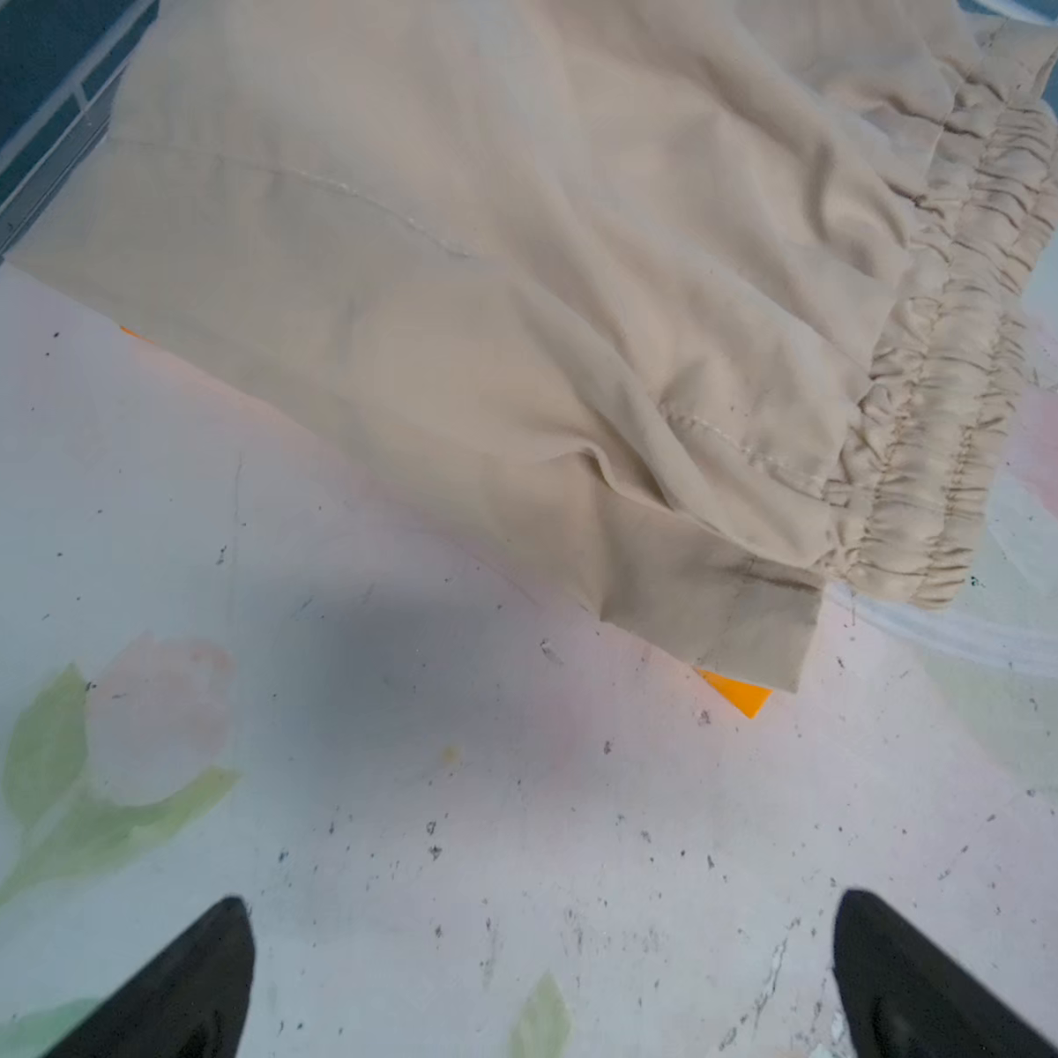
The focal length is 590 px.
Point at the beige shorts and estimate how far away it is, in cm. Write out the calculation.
Position in the image: (542, 274)
Edge pixels: (111, 118), (1020, 391)
Size in the image = √((1020 - 111)² + (391 - 118)²) = 949 px
Physical size ≈ 26.7 cm
Distance from the camera = focal length × physical size / size in the image = 590 × 26.7 / 949 = 16.6 cm
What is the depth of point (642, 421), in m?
0.174
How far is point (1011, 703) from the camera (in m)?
0.242
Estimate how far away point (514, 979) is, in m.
0.173
